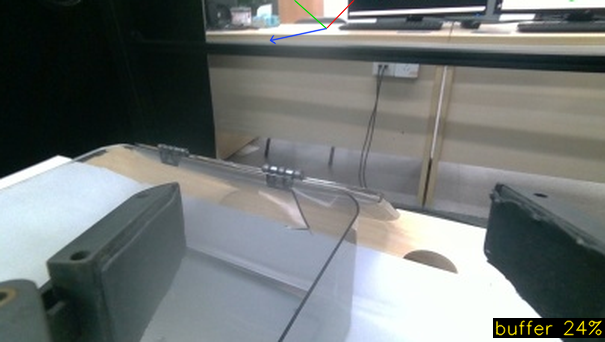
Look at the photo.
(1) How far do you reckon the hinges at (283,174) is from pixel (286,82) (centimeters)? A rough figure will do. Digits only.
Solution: 132
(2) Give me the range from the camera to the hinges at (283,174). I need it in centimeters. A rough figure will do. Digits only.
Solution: 23
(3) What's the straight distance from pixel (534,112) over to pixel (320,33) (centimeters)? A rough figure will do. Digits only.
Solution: 84
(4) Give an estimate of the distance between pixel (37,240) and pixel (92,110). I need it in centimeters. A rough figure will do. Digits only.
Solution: 119
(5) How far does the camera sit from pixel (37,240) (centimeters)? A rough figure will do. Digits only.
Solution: 33
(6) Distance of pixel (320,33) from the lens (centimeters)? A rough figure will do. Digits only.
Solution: 131
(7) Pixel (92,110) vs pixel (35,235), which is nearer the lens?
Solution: pixel (35,235)
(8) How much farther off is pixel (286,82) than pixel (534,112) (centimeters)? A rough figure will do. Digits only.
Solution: 34
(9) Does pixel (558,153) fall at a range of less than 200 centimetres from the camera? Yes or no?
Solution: Yes.
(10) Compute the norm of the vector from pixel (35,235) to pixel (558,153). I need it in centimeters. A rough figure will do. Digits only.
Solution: 146
